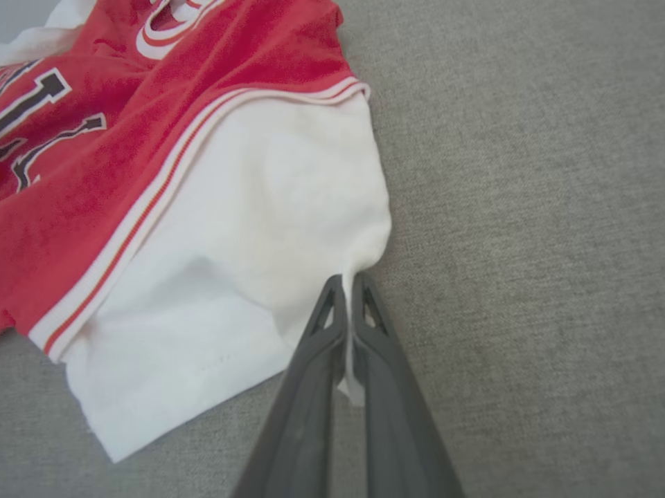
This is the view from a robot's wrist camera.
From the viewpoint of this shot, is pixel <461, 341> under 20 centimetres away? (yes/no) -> yes
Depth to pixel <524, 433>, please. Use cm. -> 8.7
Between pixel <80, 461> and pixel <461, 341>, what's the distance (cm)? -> 14.4
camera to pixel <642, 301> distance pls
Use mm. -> 91
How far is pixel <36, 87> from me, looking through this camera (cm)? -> 17.6
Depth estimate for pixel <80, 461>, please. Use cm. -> 12.3
